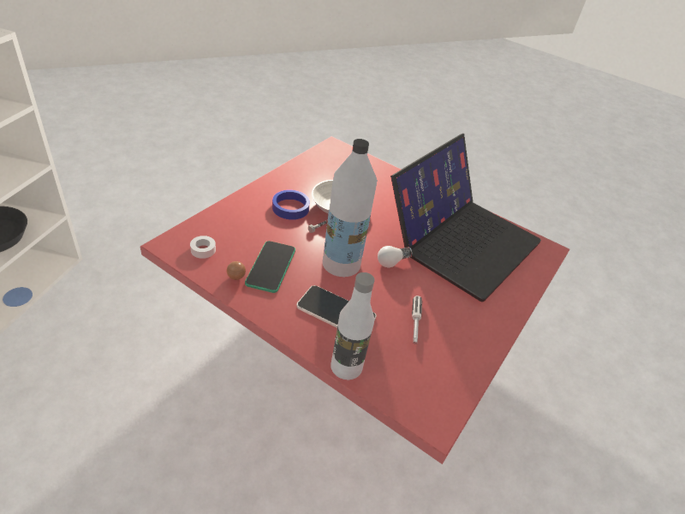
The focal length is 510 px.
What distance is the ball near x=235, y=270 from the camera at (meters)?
Around 1.06 meters.
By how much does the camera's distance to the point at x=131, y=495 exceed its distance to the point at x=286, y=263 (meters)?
Around 0.31 meters.
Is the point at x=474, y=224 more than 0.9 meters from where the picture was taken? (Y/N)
Y.
